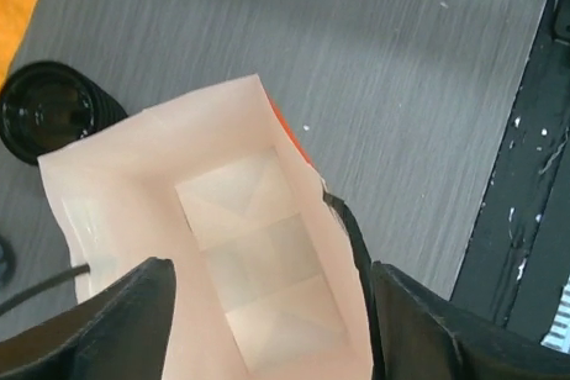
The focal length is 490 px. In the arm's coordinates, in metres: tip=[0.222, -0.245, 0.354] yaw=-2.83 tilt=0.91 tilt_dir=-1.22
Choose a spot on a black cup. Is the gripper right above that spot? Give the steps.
Black cup: at (51, 107)
Spot straight below the gripper: (291, 237)
Error right in the picture ≈ -0.206 m
Error up in the picture ≈ 0.114 m
Picture right, in the arm's axes = (cos(yaw), sin(yaw)) = (cos(-2.83), sin(-2.83)) = (-0.952, -0.307)
Picture up, in the arm's axes = (-sin(yaw), cos(yaw)) = (0.307, -0.952)
Move = error right · picture right + error up · picture up = -0.206 · (-0.952, -0.307) + 0.114 · (0.307, -0.952) = (0.231, -0.045) m
Target = tip + move = (0.222, -0.245) + (0.231, -0.045) = (0.453, -0.290) m
Length of the move = √(0.231² + (-0.045)²) = 0.235 m
Lined up (within 0.02 m)? 0.235 ≥ 0.02, so no
